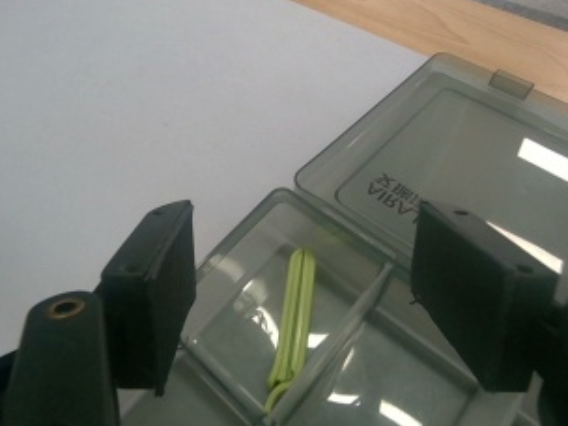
What's the depth to the open lid at <524, 165>? Reply in plain English. Around 201 mm.
I want the one farther from the camera, the divided tray at <245, 298> or the spot at <499, 331>. Reply in plain English. The more distant is the divided tray at <245, 298>.
Tell me if the spot at <344, 197> is nearer to the camera than 400 mm. Yes
Which one is closer up, the spot at <507, 327> or the spot at <247, 333>? Reply in plain English. Closer: the spot at <507, 327>
